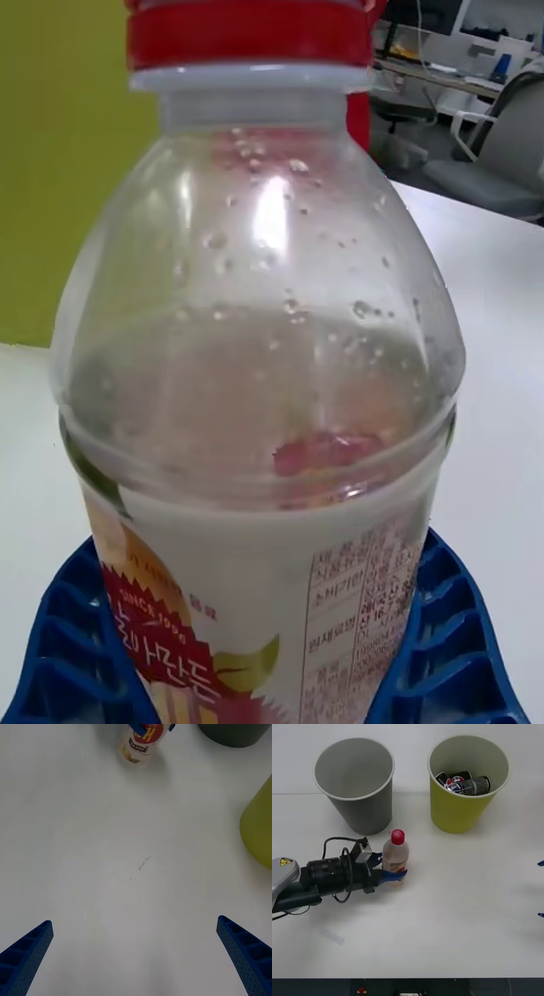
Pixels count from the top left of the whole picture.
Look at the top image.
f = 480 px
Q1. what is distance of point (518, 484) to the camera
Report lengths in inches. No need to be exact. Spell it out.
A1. eleven inches

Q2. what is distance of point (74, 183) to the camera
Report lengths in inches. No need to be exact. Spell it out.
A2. nine inches

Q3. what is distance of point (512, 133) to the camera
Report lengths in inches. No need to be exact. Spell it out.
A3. eighty-five inches

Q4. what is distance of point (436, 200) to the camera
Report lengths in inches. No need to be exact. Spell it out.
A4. twenty-six inches

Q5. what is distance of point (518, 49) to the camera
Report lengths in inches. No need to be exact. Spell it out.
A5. one hundred inches

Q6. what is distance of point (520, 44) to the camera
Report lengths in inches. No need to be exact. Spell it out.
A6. one hundred inches

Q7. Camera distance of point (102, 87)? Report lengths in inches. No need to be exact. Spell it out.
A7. eight inches

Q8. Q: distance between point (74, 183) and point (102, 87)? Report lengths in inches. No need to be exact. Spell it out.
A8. two inches

